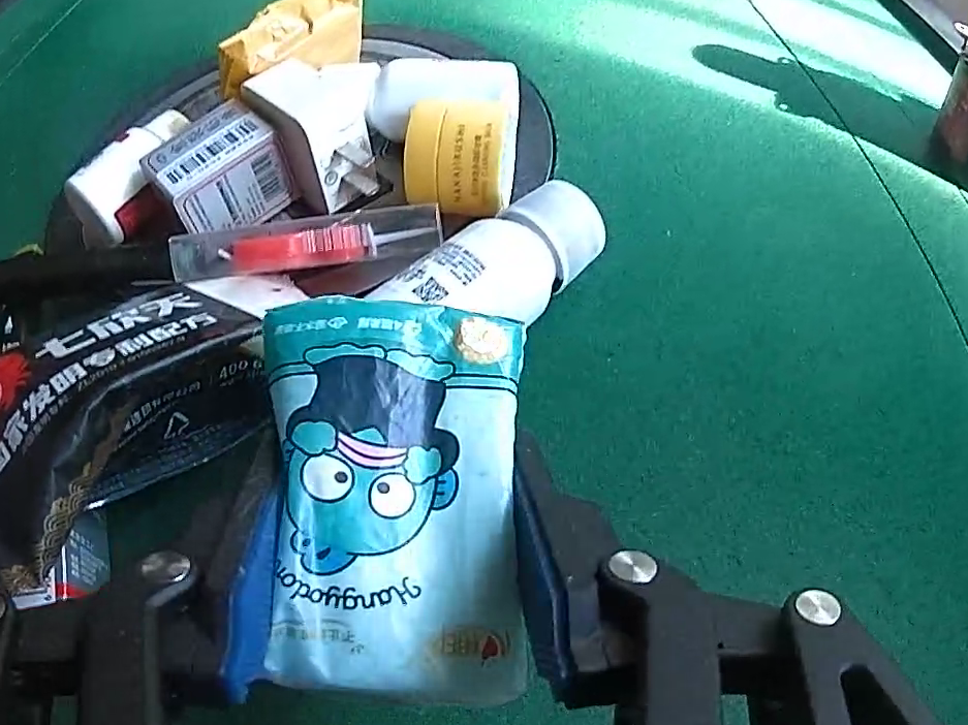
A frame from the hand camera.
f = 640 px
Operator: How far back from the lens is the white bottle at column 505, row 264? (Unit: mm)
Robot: 174 mm
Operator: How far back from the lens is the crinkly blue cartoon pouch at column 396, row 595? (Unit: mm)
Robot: 89 mm
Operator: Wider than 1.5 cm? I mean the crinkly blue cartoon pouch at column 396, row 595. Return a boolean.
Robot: True
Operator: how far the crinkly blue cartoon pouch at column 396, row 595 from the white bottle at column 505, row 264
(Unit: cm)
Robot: 10.5 cm
